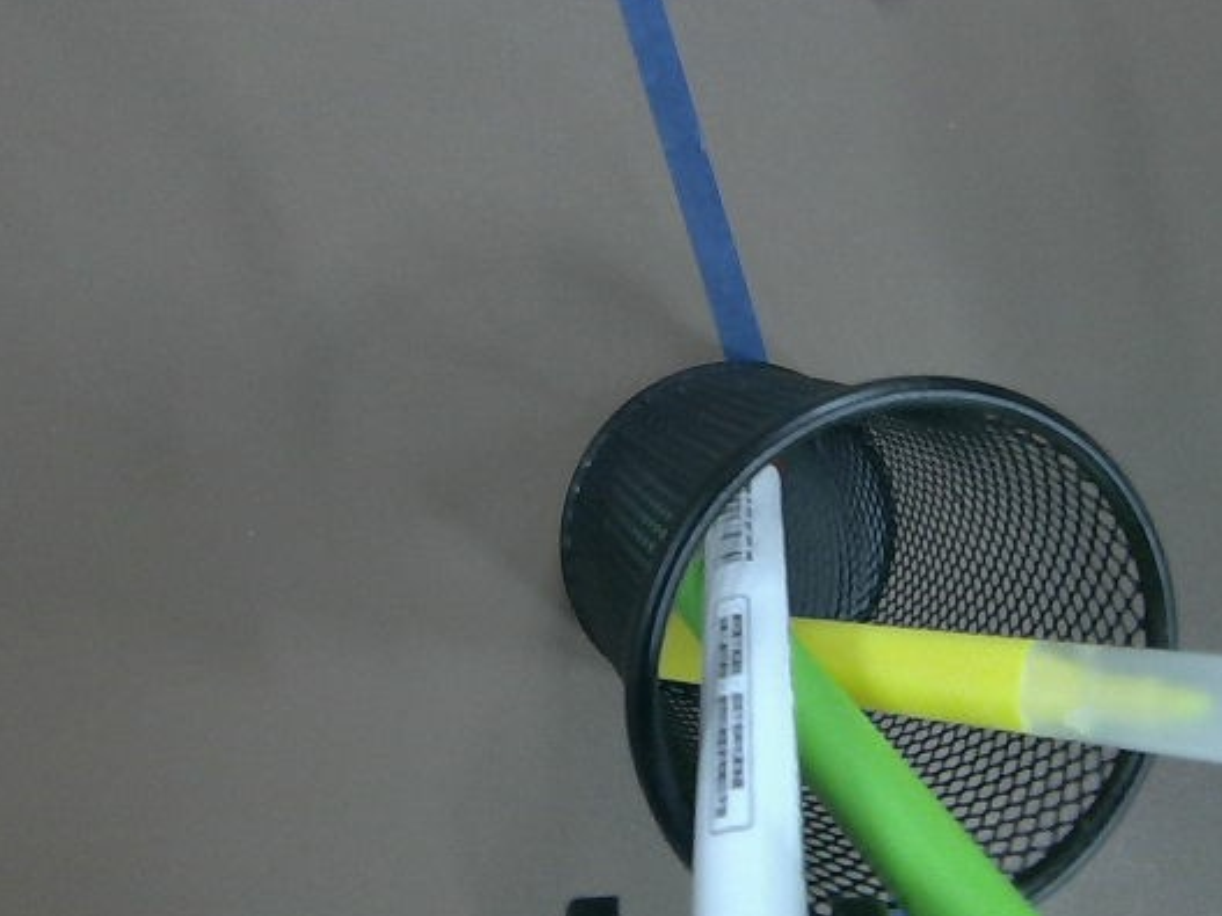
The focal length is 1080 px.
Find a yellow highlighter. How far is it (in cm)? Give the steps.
Location: (1162, 701)
Edges: (1034, 734), (1046, 642)
Apparent size = √((1046 − 1034)² + (734 − 642)²) = 93 px
Physical size ≈ 1.5 cm
Depth = focal length × physical size ÷ apparent size = 1080 × 1.5 ÷ 93 = 17.4 cm
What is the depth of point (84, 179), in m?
0.219
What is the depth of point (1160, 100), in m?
0.274
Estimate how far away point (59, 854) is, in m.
0.228
